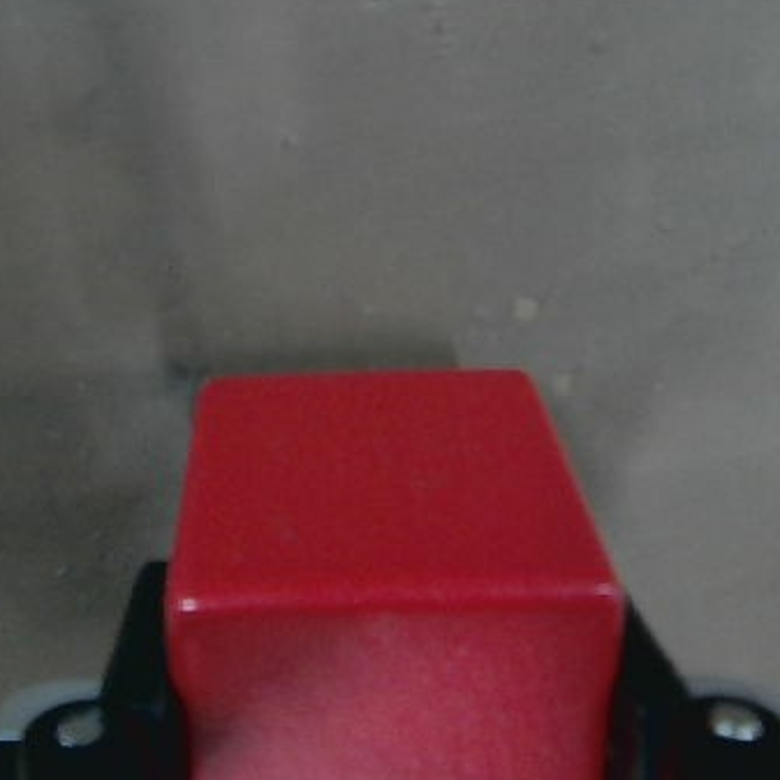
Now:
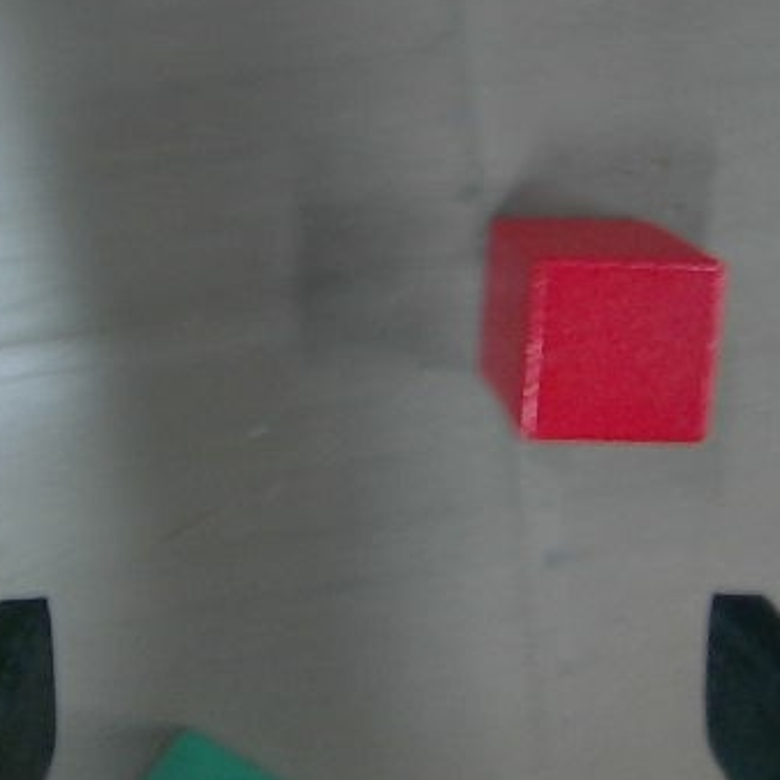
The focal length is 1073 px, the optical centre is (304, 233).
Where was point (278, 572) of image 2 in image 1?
out of view
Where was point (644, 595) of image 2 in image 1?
out of view
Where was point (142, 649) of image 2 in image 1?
out of view
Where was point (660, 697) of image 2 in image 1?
out of view
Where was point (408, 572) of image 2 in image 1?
out of view
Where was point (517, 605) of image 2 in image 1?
out of view
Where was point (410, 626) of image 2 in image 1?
out of view
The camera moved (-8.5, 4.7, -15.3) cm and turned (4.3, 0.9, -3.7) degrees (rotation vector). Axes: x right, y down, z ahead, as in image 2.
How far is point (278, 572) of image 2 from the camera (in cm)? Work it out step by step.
In image 1: out of view, so can't triangulate
Estimated depth: about 34.4 cm
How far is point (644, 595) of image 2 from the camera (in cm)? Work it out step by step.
In image 1: out of view, so can't triangulate
Estimated depth: about 35.2 cm
